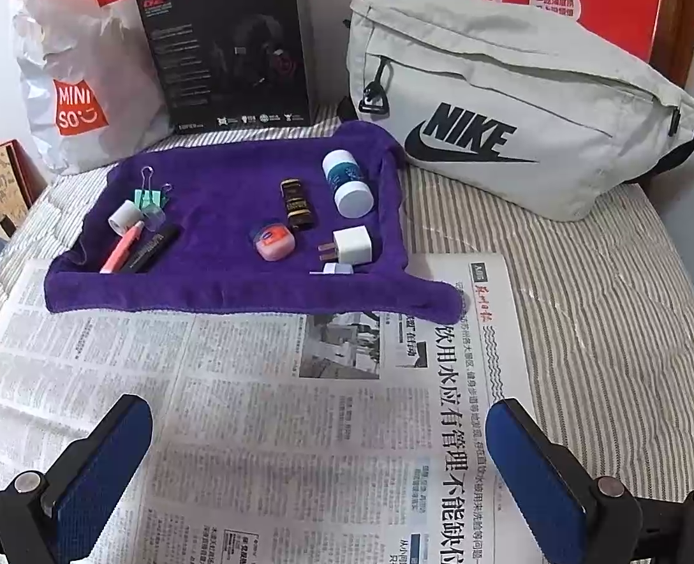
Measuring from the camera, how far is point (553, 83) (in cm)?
30.5

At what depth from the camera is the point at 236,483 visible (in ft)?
0.758

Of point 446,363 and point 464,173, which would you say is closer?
point 446,363

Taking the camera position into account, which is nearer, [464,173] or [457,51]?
[457,51]

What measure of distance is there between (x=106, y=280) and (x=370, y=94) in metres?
0.330

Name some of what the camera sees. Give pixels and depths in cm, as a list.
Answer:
- newspaper (280, 459): 24.2 cm
- grey Nike pouch (515, 102): 32.8 cm
- purple towel (222, 185): 43.3 cm
- white-capped bottle (346, 183): 36.7 cm
- Miniso bag (82, 89): 37.4 cm
- green binder clip (150, 194): 40.3 cm

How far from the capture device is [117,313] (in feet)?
1.081

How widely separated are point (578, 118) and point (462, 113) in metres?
0.119

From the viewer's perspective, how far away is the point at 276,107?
0.494 metres

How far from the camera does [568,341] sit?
0.294 meters

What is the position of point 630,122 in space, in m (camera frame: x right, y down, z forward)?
(0.273, -0.151, 0.280)

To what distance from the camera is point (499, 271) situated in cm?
33.0

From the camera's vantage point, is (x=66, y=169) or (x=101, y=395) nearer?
(x=101, y=395)

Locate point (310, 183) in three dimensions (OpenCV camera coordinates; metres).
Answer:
(-0.040, -0.109, 0.422)

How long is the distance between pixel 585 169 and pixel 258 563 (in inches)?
16.77

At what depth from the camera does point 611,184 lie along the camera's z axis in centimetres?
33.5

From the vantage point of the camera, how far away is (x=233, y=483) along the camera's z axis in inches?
9.07

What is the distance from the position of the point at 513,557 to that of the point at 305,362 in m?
0.211
